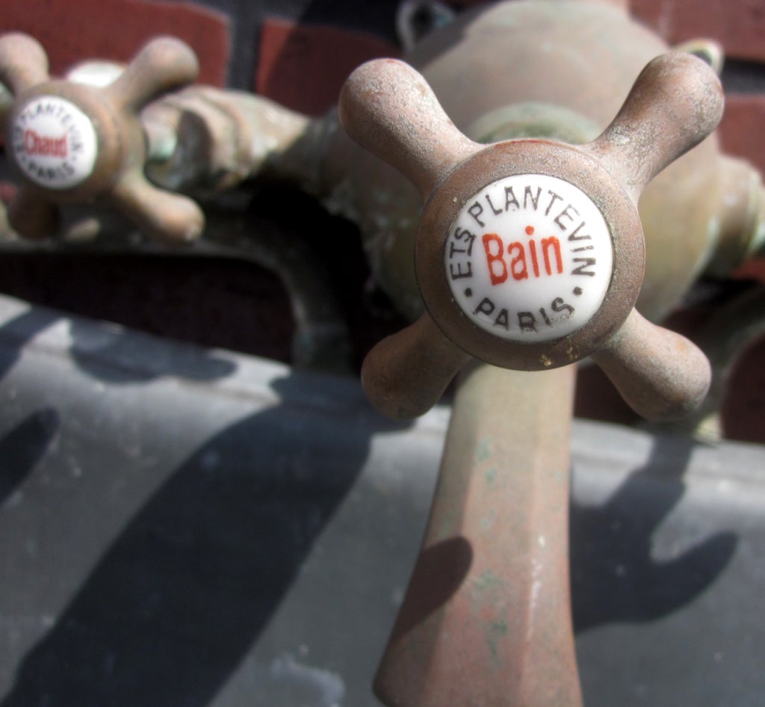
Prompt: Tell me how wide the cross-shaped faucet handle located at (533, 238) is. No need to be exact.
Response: Around 7 centimetres across.

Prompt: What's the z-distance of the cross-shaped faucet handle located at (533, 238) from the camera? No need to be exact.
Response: Depth: 19 centimetres.

